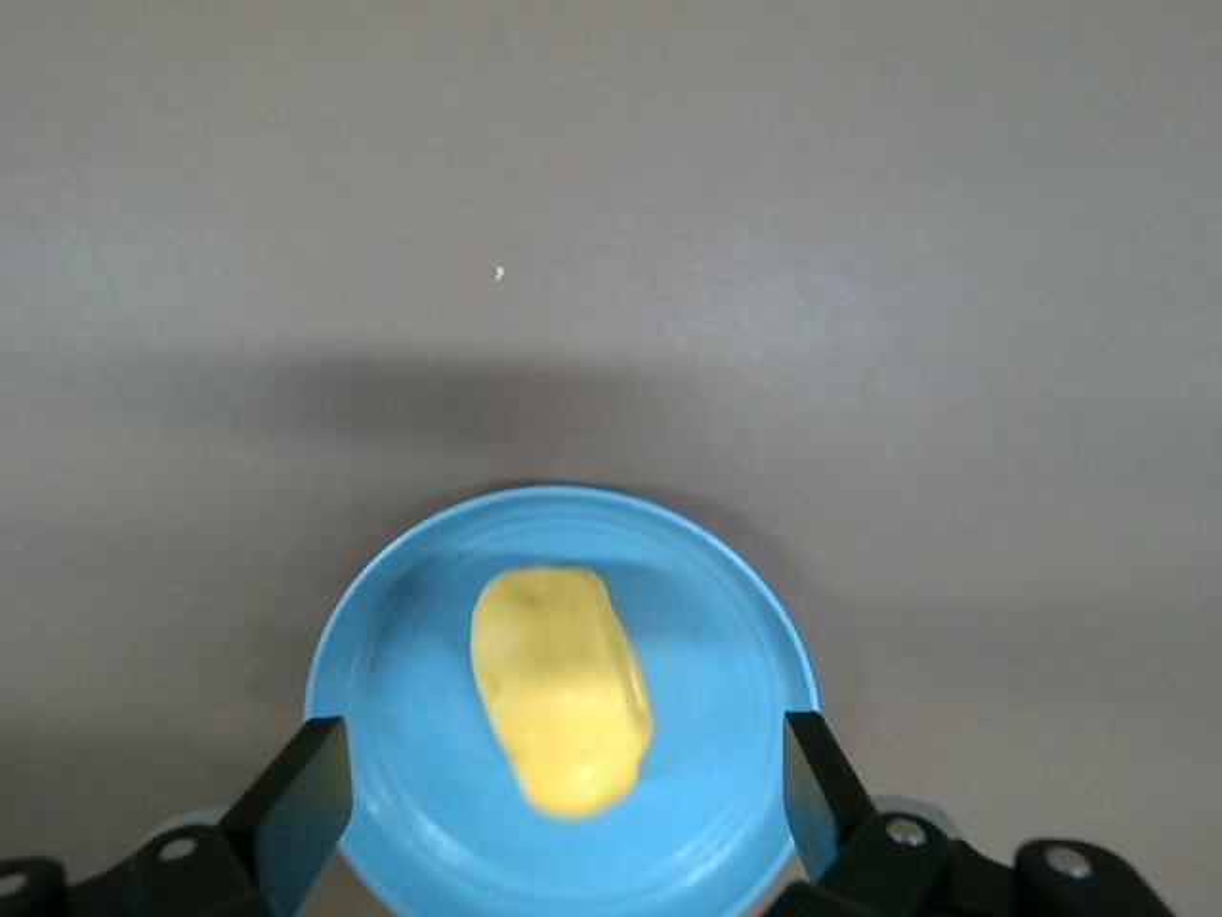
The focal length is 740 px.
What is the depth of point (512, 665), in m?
0.251
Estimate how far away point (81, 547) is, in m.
0.304
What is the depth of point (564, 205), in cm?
28.0
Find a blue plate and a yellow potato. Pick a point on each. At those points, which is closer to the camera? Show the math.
Blue plate: at (443, 839), depth ≈ 30.3 cm
Yellow potato: at (554, 660), depth ≈ 25.0 cm
Comparison: 25.0 < 30.3
Answer: yellow potato
